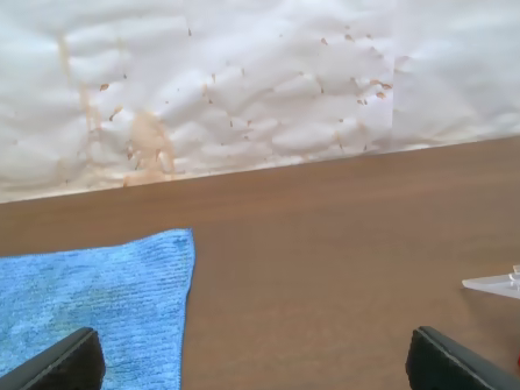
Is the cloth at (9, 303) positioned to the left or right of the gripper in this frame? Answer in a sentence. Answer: To grasp the cloth at (9, 303), the jaws have to slide left.
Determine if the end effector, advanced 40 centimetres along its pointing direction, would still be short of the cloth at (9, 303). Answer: No.
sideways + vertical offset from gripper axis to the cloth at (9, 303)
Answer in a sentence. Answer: The sideways and vertical offset from the gripper's axis to the cloth at (9, 303) is 25.1 centimetres to the left and 17.7 centimetres down.
